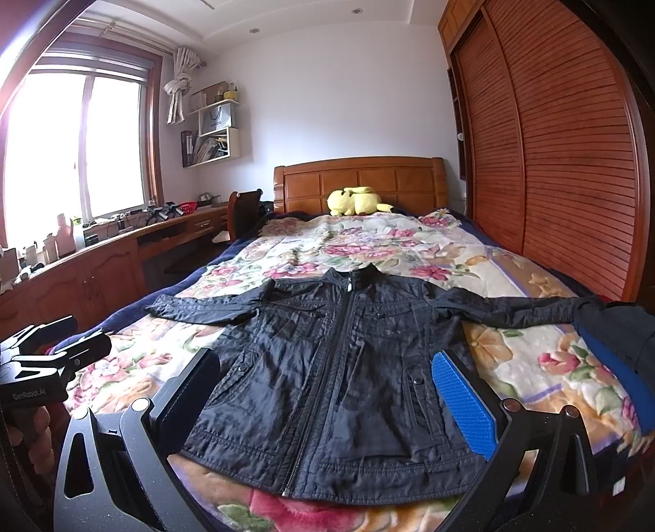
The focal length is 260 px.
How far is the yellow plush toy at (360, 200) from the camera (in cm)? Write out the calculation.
Actual span: about 39.9 cm
Opposite edges: (327, 202), (380, 199)
Span in the image = sqrt((380 - 327)^2 + (202 - 199)^2) = 53 px
Depth = focal length * actual span / span in the image = 260 * 39.9 / 53 = 195.7 cm
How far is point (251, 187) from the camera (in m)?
2.29
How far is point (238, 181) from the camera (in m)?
2.30
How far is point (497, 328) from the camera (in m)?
0.39
